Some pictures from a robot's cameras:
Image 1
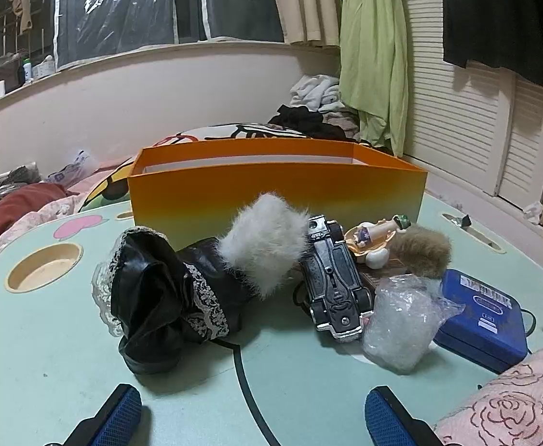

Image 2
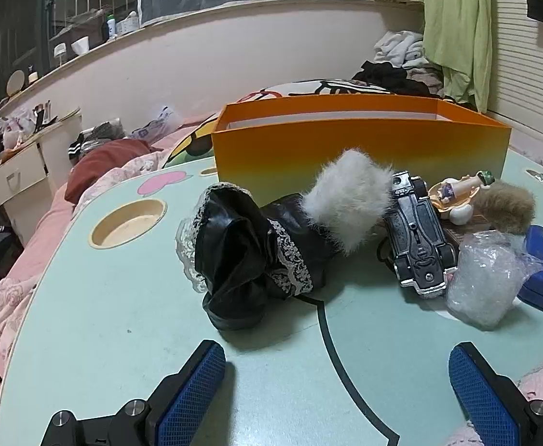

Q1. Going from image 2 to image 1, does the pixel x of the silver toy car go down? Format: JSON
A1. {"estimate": "yes"}

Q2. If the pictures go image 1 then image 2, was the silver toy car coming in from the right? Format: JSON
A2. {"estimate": "no"}

